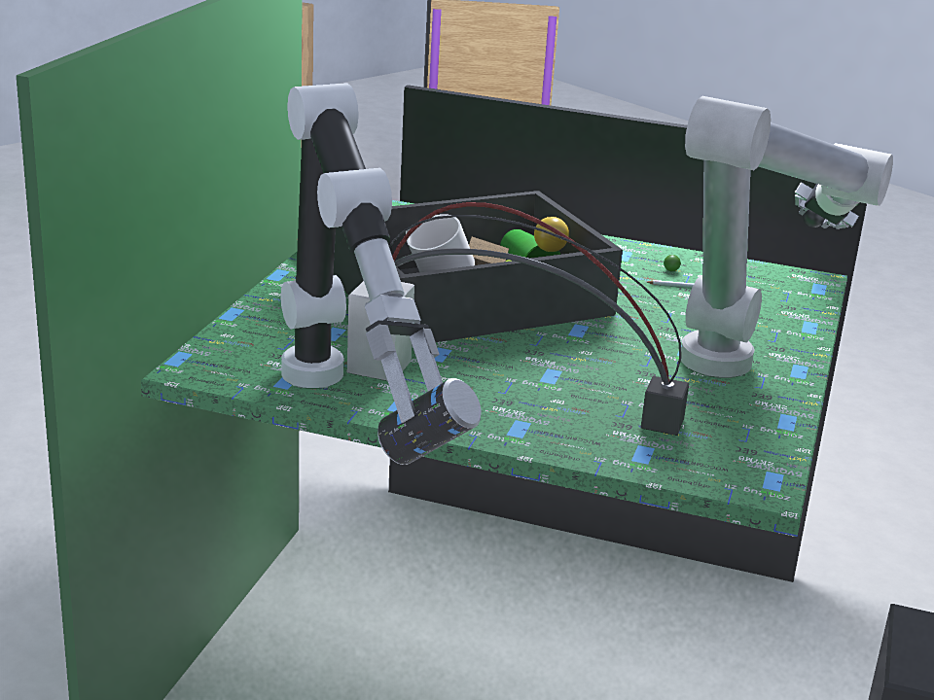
Determine whether the can at (430,422) or the ball at (671,262) is closer to the camera.
The can.
Looking at this photo, what's the depth of the surface at (663,330)?
2.32 meters.
I'm checking: the surface at (660,350) further than 1.1 meters from the camera? (yes/no)
Yes.
am i right that the surface at (768,490) is further from camera than the surface at (760,592)
(yes/no)
No.
how far is the can at (430,422) from the ball at (671,262) in real life
0.99 meters.
Tell me the distance between the camera and the surface at (315,374).
2.05 meters.
Along the viewing direction, how far away is the surface at (461,244)?
2.23 meters.
Please report the distance between the lens and the surface at (452,271).
2.18 meters.
